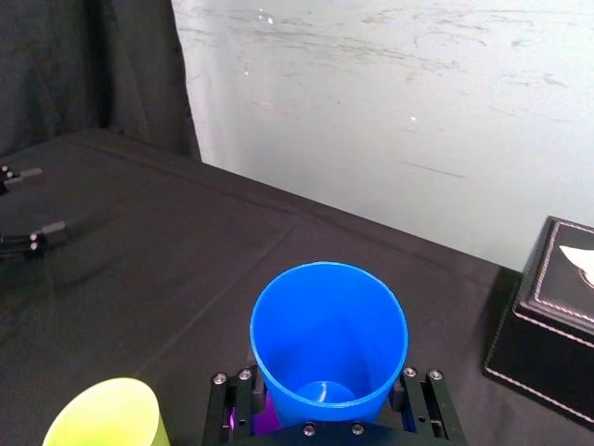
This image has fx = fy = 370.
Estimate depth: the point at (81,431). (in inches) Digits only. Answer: 9.0
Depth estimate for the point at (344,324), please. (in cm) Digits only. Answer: 17.4
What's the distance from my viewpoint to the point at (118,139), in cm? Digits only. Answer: 73.9
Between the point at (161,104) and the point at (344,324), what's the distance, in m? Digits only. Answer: 0.812
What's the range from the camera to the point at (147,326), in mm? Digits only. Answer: 372
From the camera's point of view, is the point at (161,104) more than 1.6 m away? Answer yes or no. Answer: no
